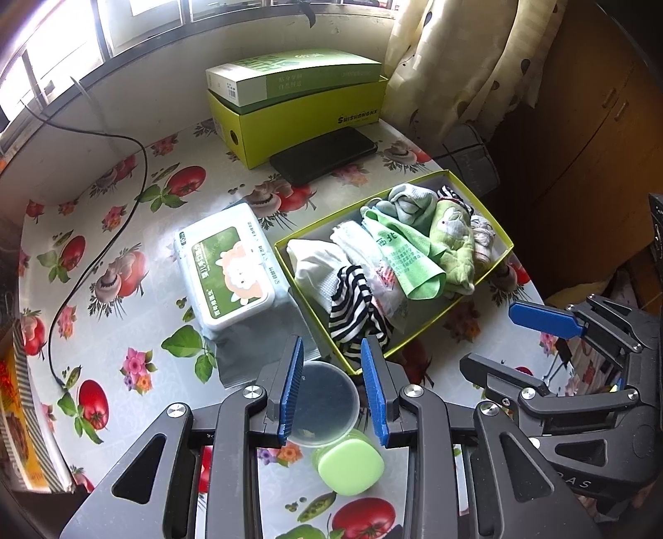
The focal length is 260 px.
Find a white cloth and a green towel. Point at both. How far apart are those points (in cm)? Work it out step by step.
White cloth: at (311, 265), depth ≈ 22.8 cm
Green towel: at (408, 261), depth ≈ 22.2 cm
Offset across the image ≈ 8.8 cm
Depth offset = 22.8 - 22.2 = 0.6 cm
Straight-line distance = √(offset across the image² + depth offset²) = √(8.8² + 0.6²) = 8.8 cm
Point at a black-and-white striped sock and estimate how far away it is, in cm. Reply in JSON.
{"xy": [356, 307], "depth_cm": 22.4}
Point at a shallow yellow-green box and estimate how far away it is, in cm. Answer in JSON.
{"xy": [420, 319], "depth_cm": 25.7}
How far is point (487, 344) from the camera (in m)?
0.266
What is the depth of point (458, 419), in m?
0.067
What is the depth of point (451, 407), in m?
0.073
